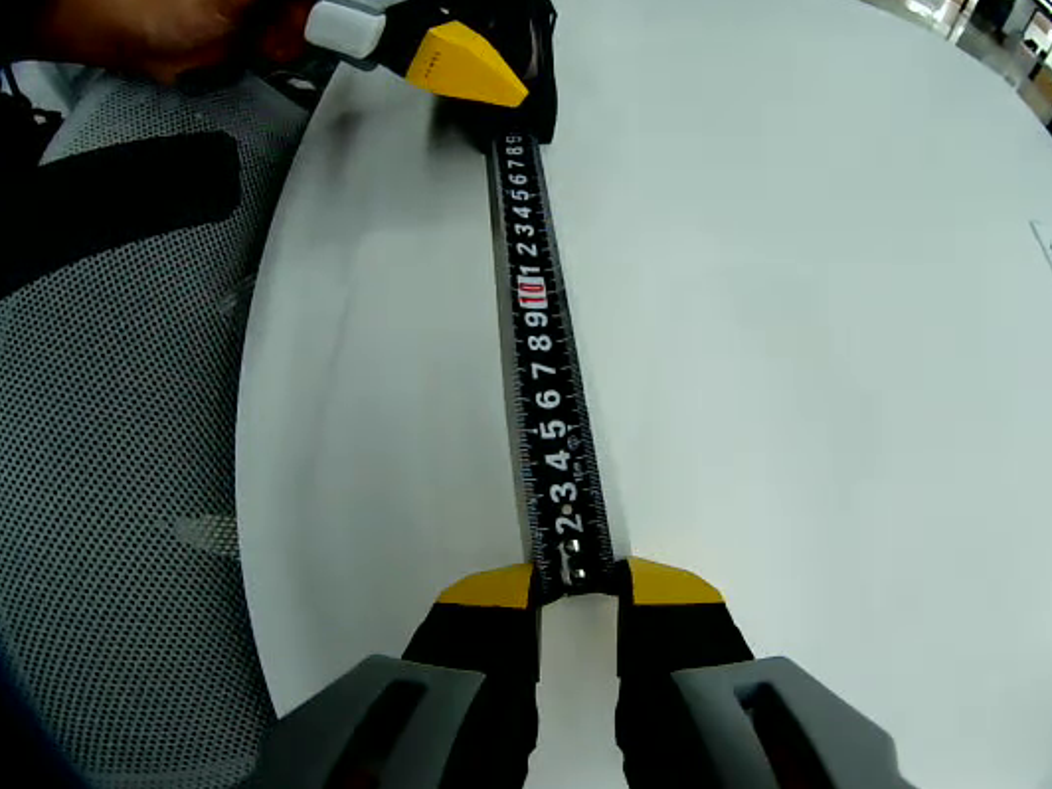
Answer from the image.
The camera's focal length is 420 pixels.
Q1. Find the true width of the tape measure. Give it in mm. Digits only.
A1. 23

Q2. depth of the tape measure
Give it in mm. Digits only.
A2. 119

